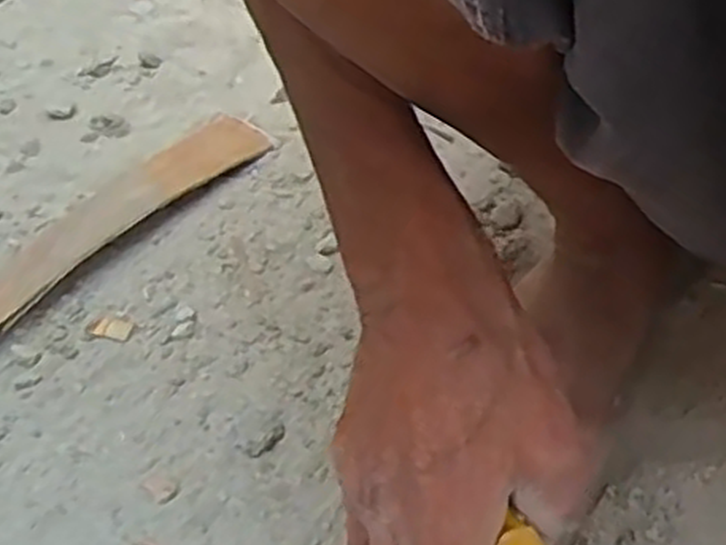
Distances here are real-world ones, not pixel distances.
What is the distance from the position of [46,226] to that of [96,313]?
0.288ft

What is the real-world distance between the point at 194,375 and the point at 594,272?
0.751 feet

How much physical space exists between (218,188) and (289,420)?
192 mm

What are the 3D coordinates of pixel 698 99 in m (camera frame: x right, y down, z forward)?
(0.108, -0.056, 0.274)

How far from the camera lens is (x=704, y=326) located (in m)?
0.473

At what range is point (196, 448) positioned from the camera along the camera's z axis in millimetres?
478

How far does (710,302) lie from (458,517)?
265 mm

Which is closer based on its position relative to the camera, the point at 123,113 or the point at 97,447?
the point at 97,447

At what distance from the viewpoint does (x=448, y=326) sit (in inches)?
11.90

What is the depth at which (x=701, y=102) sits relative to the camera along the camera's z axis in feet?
0.905

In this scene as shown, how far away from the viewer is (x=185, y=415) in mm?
493

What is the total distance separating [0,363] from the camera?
534mm

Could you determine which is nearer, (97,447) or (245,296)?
(97,447)

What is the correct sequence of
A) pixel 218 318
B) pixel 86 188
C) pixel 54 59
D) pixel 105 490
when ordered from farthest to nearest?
pixel 54 59
pixel 86 188
pixel 218 318
pixel 105 490

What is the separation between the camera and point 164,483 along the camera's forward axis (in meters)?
0.465

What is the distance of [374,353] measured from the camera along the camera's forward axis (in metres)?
0.318

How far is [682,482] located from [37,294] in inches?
14.91

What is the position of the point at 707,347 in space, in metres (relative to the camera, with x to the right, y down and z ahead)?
(0.187, 0.040, 0.465)

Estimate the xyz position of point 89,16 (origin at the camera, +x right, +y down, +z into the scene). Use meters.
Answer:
(-0.230, -0.217, 0.770)

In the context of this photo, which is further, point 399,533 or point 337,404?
point 337,404

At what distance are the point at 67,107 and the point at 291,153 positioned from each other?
191 mm

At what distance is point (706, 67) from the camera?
26.3cm

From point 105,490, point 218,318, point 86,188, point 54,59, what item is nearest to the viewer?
point 105,490
